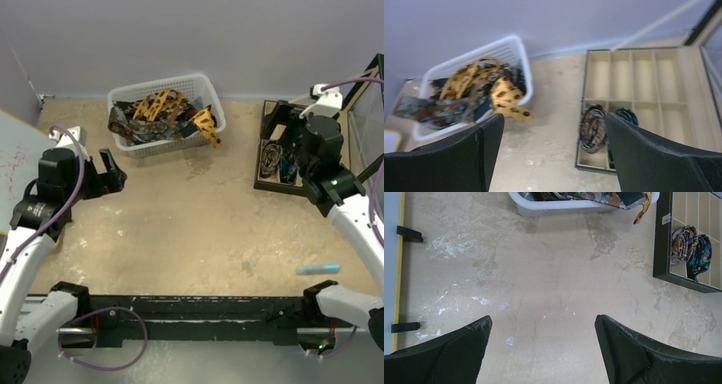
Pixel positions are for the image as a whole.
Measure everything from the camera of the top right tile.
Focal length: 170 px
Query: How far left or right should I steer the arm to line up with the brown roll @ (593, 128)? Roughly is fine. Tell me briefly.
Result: Approximately 9 centimetres to the right.
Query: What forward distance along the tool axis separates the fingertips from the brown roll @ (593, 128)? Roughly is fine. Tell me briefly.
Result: 12 centimetres.
